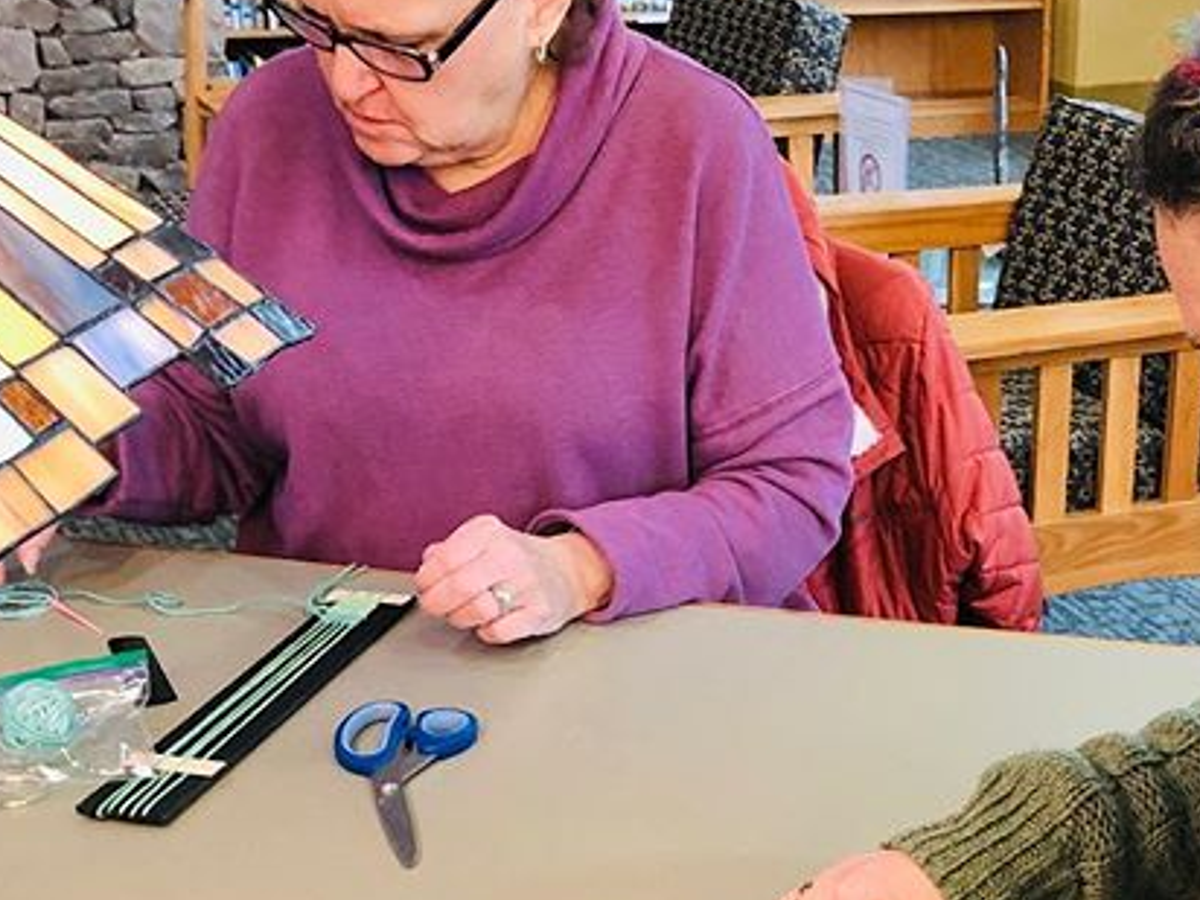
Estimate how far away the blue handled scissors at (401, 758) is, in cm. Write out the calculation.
Edge pixels: (403, 703), (404, 868)
Actual size across the view ≈ 10.6 cm
Apparent size = √((404 - 403)² + (868 - 703)²) = 165 px
Focal length ≈ 2080 px
Depth = focal length · actual size / apparent size = 2080 · 10.6 / 165 = 133.6 cm
